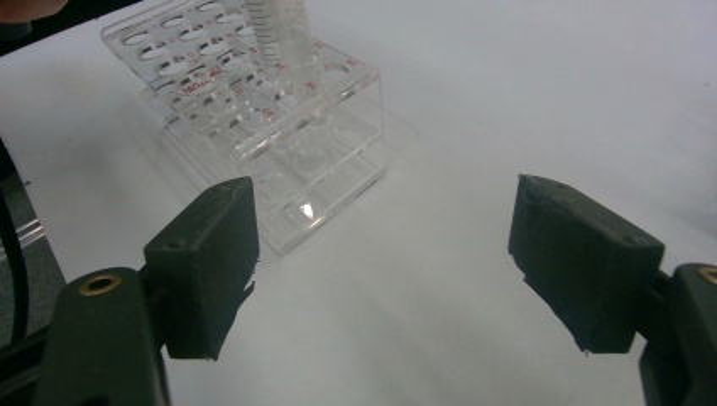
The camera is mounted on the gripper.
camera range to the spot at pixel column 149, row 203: 22.6 centimeters
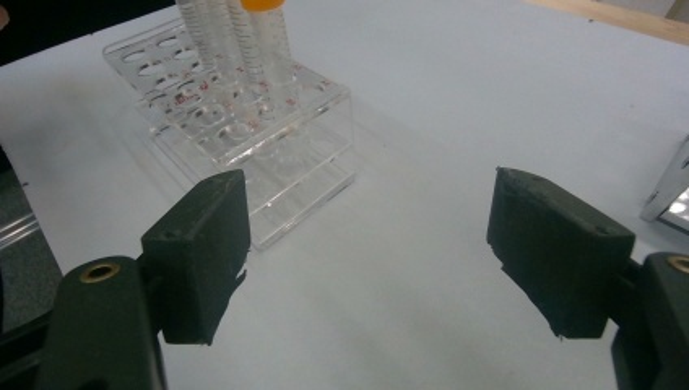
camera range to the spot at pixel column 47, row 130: 29.4 centimeters
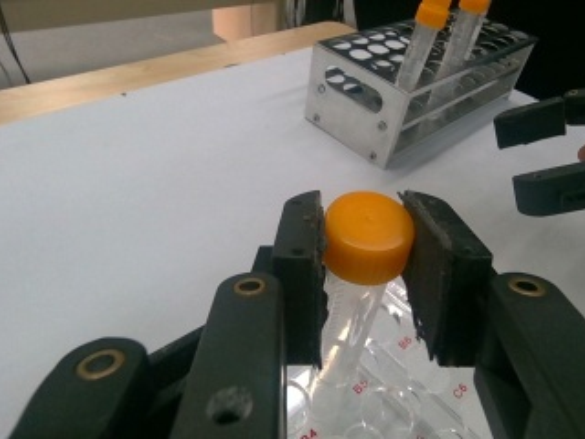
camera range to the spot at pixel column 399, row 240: 9.2 centimeters
